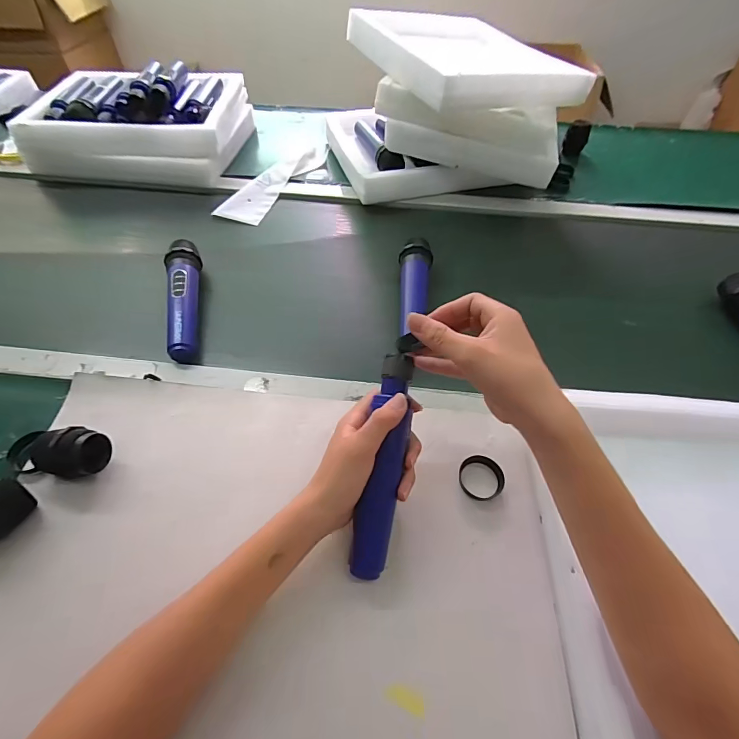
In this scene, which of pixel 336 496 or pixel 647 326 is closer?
pixel 336 496

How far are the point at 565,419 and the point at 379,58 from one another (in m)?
0.70

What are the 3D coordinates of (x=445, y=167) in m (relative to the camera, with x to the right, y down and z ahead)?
(0.132, -0.348, 0.690)

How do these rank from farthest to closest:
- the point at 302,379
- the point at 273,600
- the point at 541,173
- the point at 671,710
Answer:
the point at 541,173, the point at 302,379, the point at 273,600, the point at 671,710

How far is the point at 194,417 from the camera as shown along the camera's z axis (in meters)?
0.43

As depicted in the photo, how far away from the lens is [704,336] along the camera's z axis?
1.814ft

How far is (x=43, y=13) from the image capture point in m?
1.68

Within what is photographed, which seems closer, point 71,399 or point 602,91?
point 71,399

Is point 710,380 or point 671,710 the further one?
point 710,380

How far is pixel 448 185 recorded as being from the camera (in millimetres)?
711

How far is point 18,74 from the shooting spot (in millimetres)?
921

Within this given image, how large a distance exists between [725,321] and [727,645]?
0.48 m

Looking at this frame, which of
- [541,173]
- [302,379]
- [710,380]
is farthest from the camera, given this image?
[541,173]

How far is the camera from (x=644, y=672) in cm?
25.6

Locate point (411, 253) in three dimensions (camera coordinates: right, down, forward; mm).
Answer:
(61, -168, 580)

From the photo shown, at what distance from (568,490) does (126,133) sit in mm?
827

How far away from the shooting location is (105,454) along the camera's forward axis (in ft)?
1.27

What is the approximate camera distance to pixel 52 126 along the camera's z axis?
0.66 metres

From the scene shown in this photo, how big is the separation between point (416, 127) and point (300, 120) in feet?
1.34

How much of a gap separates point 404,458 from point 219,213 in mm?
564

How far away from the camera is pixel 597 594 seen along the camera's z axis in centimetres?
28.5

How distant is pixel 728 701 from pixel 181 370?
0.54m

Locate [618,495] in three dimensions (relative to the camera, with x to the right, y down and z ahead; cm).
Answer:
(16.7, 8.5, 26.8)
